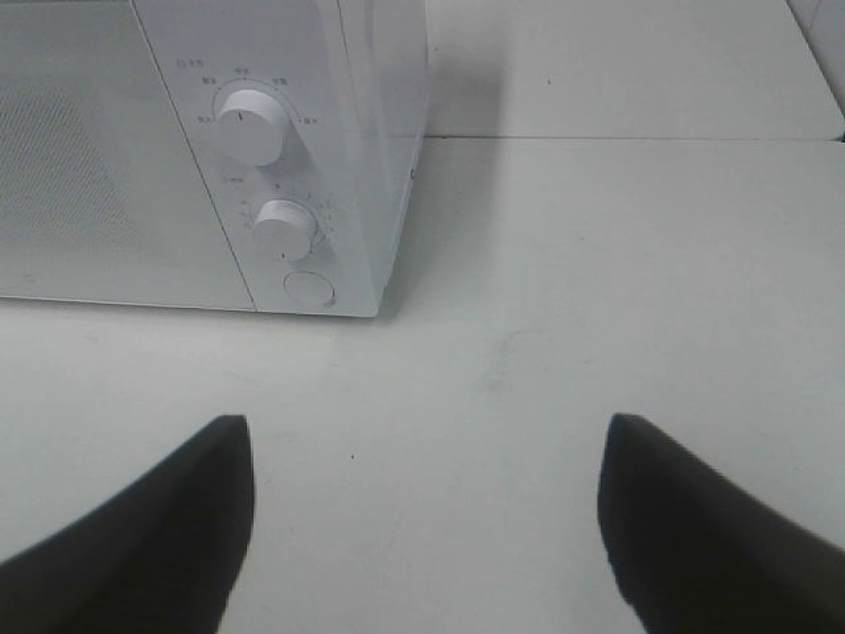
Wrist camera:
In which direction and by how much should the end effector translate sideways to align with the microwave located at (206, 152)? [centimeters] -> 11.8 cm left
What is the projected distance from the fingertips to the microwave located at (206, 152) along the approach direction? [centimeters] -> about 28.4 cm
